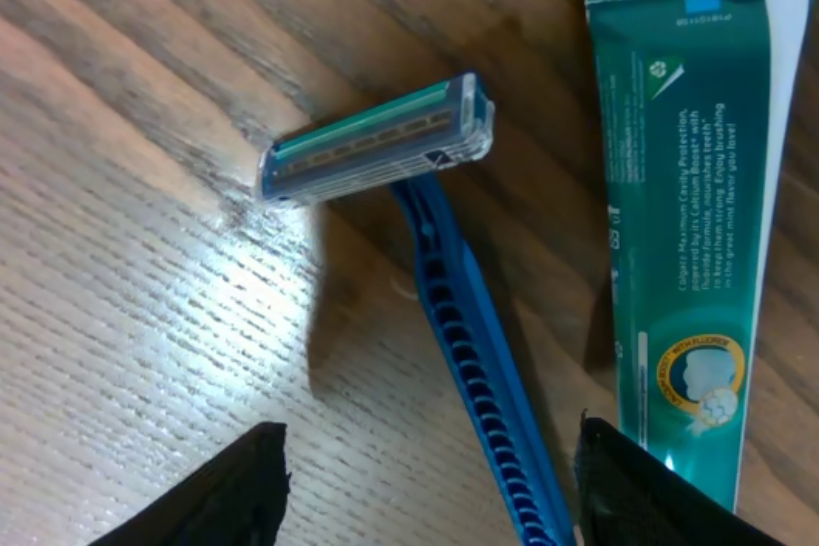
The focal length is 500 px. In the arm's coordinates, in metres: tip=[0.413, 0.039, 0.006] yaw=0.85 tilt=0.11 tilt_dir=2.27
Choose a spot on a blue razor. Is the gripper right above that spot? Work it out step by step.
Blue razor: at (453, 305)
Going straight down, the gripper lands at: (415, 398)
Offset right in the image ≈ 0.007 m
Offset up in the image ≈ 0.027 m
Image right, in the arm's axes = (cos(yaw), sin(yaw)) = (cos(0.85), sin(0.85)) = (0.660, 0.751)
Image up, in the arm's axes = (-sin(yaw), cos(yaw)) = (-0.751, 0.660)
Move = offset right * image right + offset up * image up = 0.007 * (0.660, 0.751) + 0.027 * (-0.751, 0.660) = (-0.016, 0.023) m
Goal = tip + move = (0.413, 0.039) + (-0.016, 0.023) = (0.397, 0.062) m
Length of the move = sqrt((-0.016)^2 + 0.023^2) = 0.028 m
Lined up (within 0.02 m)? 0.028 >= 0.02, so no
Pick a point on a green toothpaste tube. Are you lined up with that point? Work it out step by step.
Green toothpaste tube: at (688, 221)
Going straight down, the gripper lands at: (415, 398)
Offset right in the image ≈ 0.045 m
Offset up in the image ≈ 0.045 m
Image right, in the arm's axes = (cos(yaw), sin(yaw)) = (cos(0.85), sin(0.85)) = (0.660, 0.751)
Image up, in the arm's axes = (-sin(yaw), cos(yaw)) = (-0.751, 0.660)
Move = offset right * image right + offset up * image up = 0.045 * (0.660, 0.751) + 0.045 * (-0.751, 0.660) = (-0.004, 0.063) m
Goal = tip + move = (0.413, 0.039) + (-0.004, 0.063) = (0.409, 0.102) m
Length of the move = sqrt((-0.004)^2 + 0.063^2) = 0.063 m
Lined up (within 0.02 m)? 0.063 >= 0.02, so no
